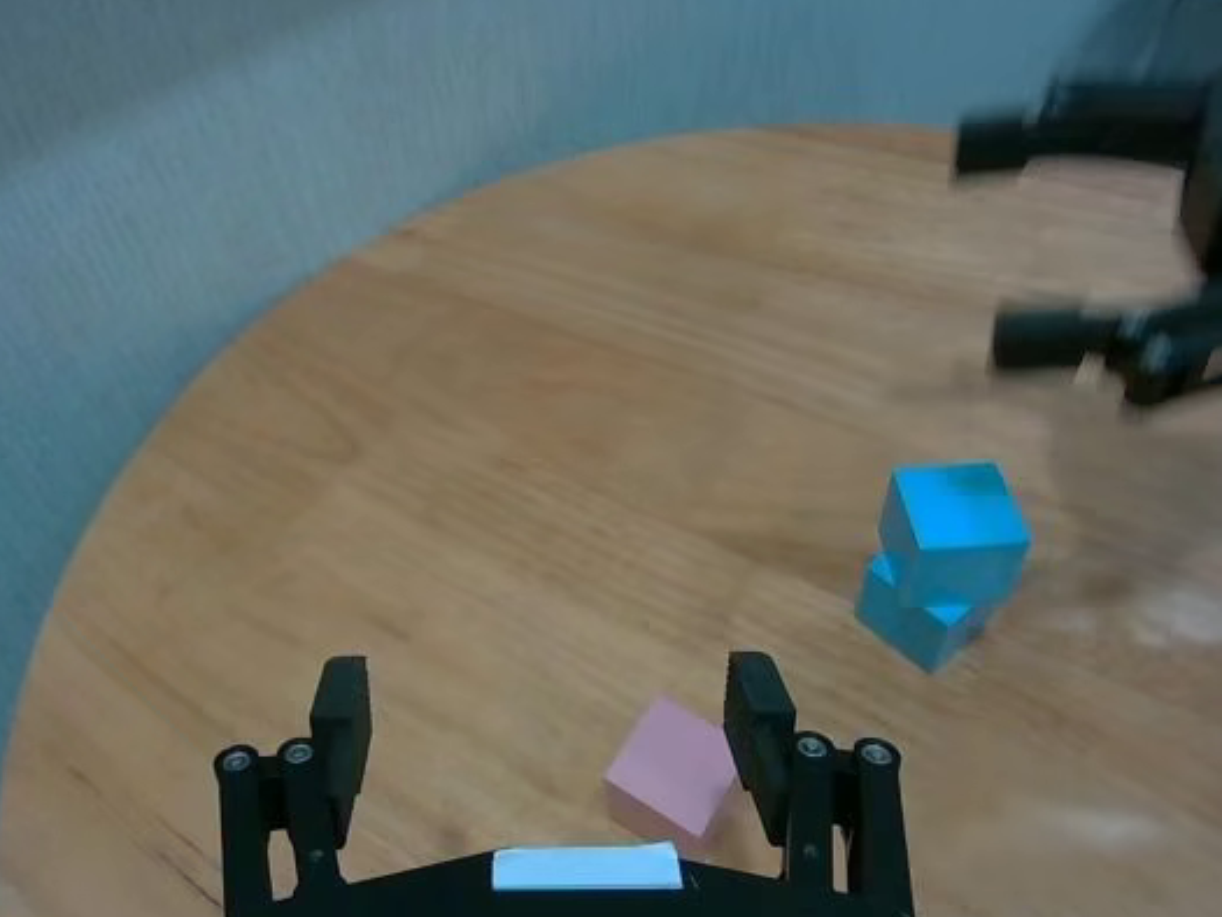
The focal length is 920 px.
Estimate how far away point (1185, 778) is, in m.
0.258
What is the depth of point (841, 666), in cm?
29.6
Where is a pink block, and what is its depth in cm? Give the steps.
Pixel: (671, 771)
Edges: (620, 749), (727, 805)
Size in pixels = √((727 − 620)² + (805 − 749)²) = 121 px
Physical size ≈ 3.2 cm
Distance from the camera = focal length × physical size / size in pixels = 920 × 3.2 / 121 = 24.3 cm
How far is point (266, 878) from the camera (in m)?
0.122
